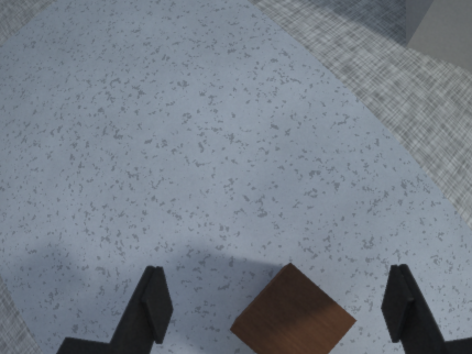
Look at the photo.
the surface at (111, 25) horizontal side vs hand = left
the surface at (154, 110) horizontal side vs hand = left
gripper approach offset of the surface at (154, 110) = 10.1 cm
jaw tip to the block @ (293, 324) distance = 2.4 cm
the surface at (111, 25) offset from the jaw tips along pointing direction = 14.6 cm
